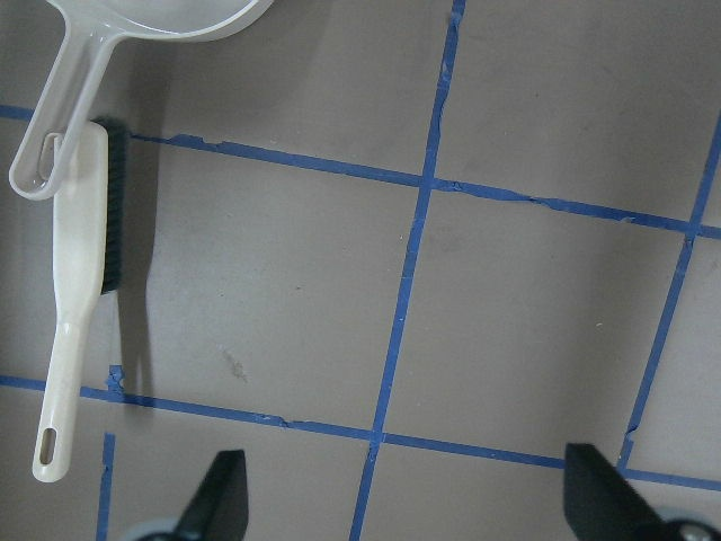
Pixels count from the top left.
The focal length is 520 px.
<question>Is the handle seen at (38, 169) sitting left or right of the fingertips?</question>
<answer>left</answer>
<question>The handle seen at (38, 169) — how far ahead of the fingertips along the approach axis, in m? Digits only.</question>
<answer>0.216</answer>
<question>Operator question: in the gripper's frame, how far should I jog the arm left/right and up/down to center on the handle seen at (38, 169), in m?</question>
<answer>left: 0.239 / up: 0.105</answer>
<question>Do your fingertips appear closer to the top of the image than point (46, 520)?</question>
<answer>yes</answer>
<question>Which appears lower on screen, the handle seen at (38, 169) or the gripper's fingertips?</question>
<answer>the gripper's fingertips</answer>
